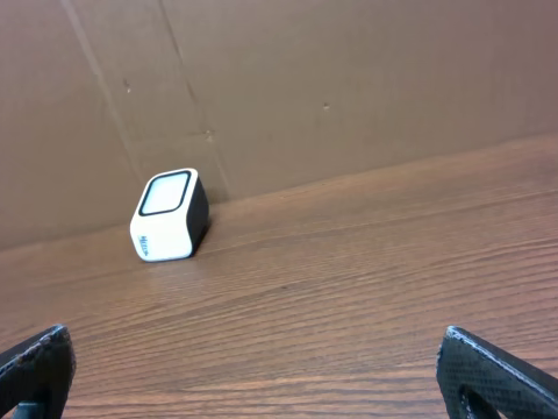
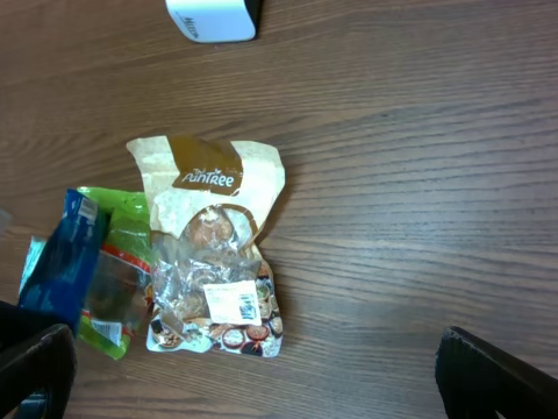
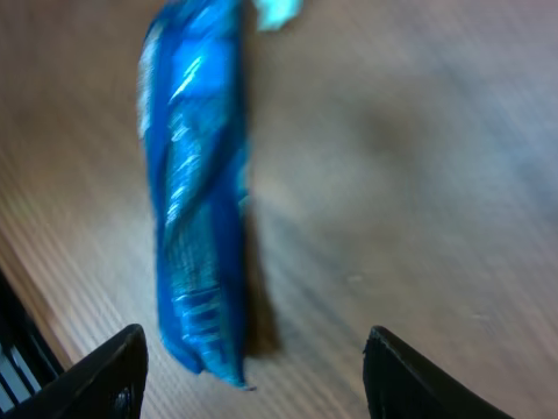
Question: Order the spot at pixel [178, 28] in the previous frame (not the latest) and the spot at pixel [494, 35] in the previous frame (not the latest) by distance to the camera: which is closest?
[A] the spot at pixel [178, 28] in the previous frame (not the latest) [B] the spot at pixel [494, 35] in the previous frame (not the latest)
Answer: [B] the spot at pixel [494, 35] in the previous frame (not the latest)

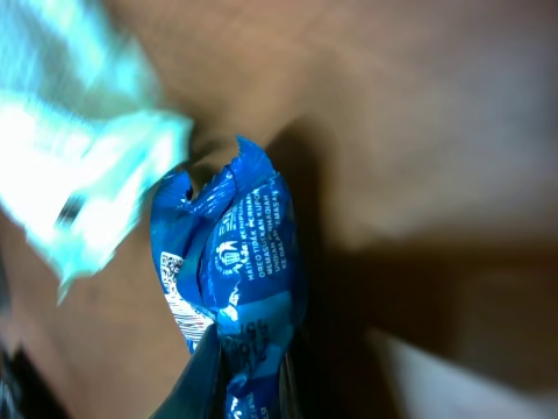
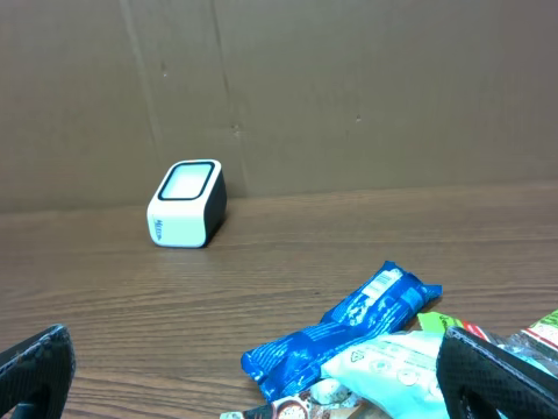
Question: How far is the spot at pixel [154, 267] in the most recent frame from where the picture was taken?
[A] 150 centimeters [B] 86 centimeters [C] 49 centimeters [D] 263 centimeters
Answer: [C] 49 centimeters

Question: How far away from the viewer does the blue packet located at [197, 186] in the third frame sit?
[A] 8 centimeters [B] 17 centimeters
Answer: [B] 17 centimeters

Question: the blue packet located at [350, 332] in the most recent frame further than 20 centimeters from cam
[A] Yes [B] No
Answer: [A] Yes

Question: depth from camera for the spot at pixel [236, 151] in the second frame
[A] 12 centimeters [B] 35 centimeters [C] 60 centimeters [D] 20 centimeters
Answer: [B] 35 centimeters

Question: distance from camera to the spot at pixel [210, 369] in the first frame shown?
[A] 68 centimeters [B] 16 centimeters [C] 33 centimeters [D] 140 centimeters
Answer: [C] 33 centimeters

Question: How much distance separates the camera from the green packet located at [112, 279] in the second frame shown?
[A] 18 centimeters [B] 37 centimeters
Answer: [B] 37 centimeters

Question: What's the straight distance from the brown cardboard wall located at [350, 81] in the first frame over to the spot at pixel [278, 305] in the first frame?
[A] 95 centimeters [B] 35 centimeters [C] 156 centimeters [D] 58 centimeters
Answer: [B] 35 centimeters

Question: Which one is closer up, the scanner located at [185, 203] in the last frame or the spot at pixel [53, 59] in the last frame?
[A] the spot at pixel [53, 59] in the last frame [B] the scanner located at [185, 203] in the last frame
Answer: [B] the scanner located at [185, 203] in the last frame

